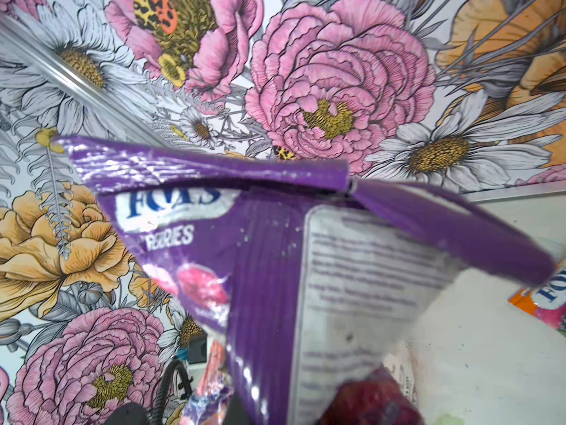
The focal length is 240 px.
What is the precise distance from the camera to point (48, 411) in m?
0.480

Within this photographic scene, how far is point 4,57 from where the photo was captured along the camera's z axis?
503mm

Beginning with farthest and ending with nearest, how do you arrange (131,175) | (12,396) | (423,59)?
(12,396) > (423,59) > (131,175)

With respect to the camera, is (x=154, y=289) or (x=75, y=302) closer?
(x=75, y=302)

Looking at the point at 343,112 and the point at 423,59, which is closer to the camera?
the point at 423,59

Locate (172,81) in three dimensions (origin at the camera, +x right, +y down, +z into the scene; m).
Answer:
(-0.245, -0.268, 0.525)

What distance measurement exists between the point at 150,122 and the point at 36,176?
0.938ft

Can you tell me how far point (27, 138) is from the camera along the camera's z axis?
511 mm

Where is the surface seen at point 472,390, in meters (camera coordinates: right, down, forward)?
(0.311, 0.275, 0.395)

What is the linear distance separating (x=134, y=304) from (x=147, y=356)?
0.482ft

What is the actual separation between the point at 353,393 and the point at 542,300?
0.503 meters

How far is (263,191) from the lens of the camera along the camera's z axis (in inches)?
2.83

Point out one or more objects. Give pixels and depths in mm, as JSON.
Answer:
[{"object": "purple packet", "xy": [269, 258], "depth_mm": 64}]

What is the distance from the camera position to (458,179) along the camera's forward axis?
1.773ft

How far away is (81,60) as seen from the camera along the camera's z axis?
54.1 centimetres

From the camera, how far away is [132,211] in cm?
7.0

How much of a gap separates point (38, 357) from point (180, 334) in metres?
0.323

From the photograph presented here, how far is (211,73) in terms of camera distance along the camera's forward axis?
0.485 meters
